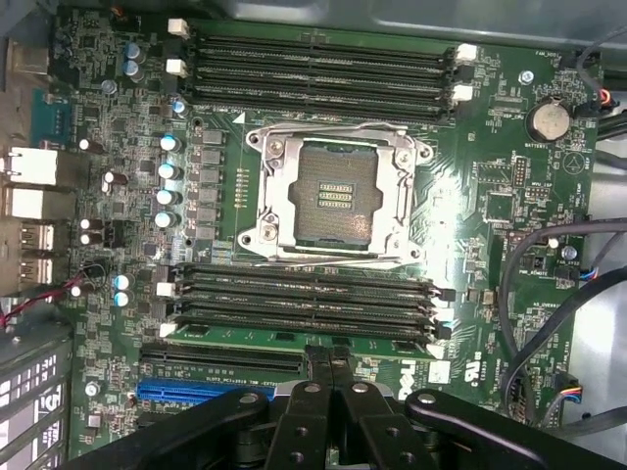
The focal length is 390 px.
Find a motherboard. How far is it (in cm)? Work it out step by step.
Pixel: (301, 186)
Opposite edges: (72, 232), (590, 175)
Size in pixels = √((590 - 72)² + (232 - 175)²) = 521 px
Actual size ≈ 29.4 cm
Distance = focal length × actual size / size in pixels = 390 × 29.4 / 521 = 22.0 cm
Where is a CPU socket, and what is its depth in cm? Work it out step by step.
Pixel: (336, 183)
Opposite edges: (260, 187), (411, 197)
Size in pixels = √((411 - 260)² + (197 - 187)²) = 151 px
Actual size ≈ 8.3 cm
Distance = focal length × actual size / size in pixels = 390 × 8.3 / 151 = 21.4 cm
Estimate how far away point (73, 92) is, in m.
0.212
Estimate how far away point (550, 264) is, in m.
0.217
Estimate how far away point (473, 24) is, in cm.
19.9
